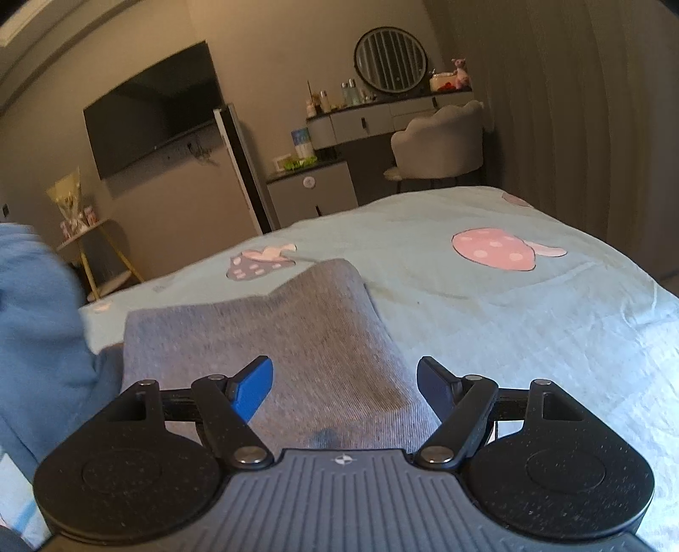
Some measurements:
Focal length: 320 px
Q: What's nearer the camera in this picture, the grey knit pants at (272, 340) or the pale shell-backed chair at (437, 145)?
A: grey knit pants
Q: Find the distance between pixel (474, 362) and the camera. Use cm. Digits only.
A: 22.7
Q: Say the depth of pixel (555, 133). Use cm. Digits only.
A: 84.1
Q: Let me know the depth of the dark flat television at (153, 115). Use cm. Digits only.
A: 139.8
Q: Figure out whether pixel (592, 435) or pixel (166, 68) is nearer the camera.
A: pixel (592, 435)
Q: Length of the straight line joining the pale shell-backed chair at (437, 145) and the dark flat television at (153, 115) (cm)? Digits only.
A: 157.7
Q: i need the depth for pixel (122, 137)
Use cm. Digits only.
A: 140.8
